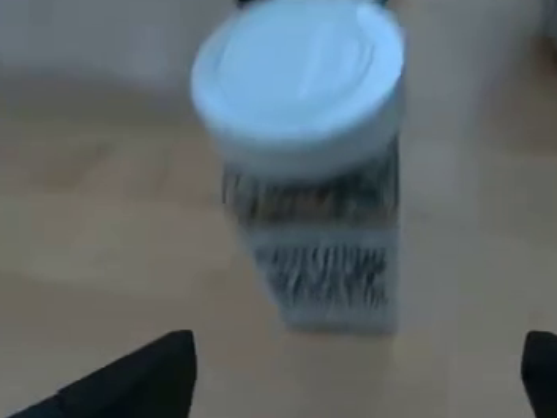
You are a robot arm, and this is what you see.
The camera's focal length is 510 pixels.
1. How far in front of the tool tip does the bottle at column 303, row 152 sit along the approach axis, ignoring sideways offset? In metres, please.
0.006
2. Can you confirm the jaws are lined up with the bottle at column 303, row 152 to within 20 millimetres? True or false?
false
